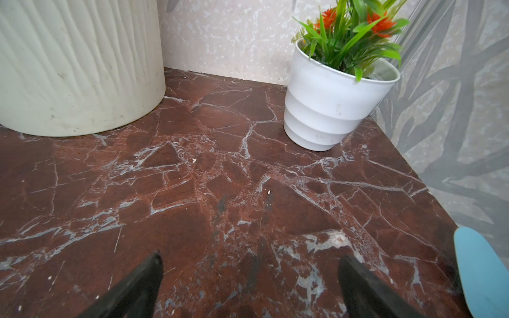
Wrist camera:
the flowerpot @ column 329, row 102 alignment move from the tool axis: 10 cm to the right / 5 cm up
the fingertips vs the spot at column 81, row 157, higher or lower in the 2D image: lower
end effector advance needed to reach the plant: 15 cm
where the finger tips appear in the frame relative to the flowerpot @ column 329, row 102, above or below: below
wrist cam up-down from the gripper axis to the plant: 11 cm up
